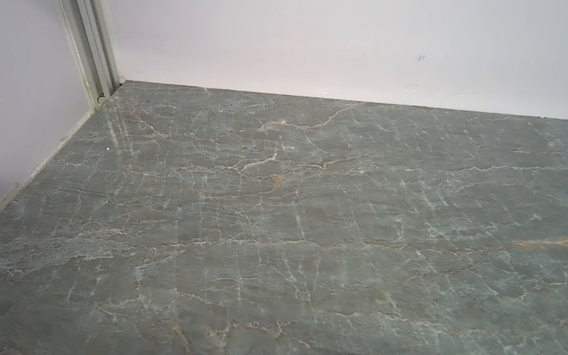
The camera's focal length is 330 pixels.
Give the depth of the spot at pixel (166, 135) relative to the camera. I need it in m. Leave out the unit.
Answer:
0.337
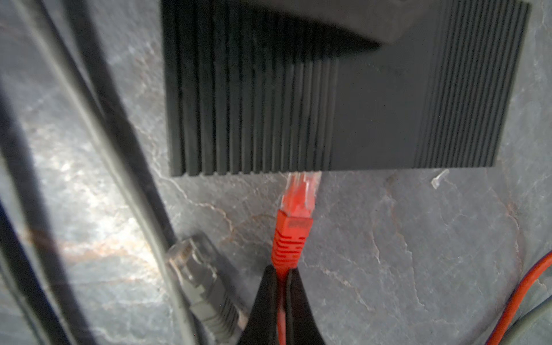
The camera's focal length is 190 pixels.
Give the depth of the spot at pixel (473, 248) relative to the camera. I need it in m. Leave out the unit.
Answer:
0.148
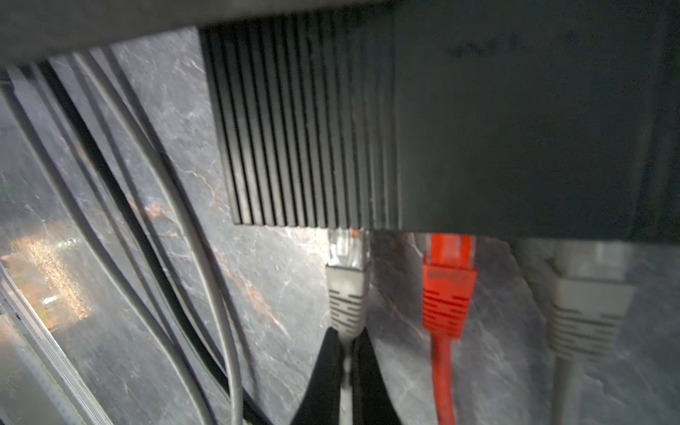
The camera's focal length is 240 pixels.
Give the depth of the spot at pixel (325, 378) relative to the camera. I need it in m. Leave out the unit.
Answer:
0.068
